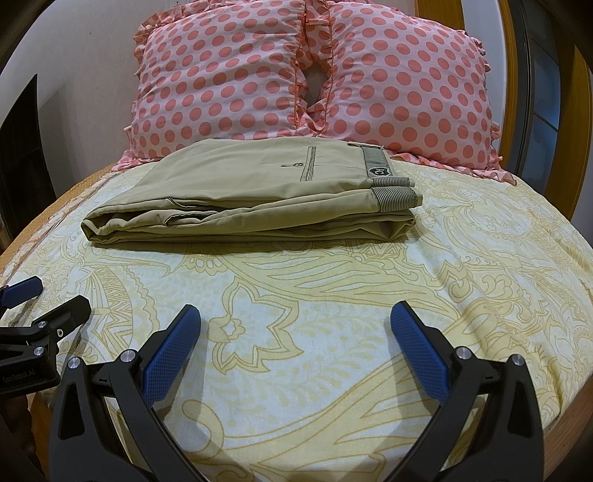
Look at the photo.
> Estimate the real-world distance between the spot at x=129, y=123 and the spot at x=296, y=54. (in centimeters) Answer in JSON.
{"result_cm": 53.0}
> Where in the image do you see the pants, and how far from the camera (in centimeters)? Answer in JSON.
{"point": [259, 193], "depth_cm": 16.0}
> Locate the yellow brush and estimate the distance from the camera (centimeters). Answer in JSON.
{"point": null, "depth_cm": null}
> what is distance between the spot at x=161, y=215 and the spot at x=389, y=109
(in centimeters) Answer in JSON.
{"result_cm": 38.7}
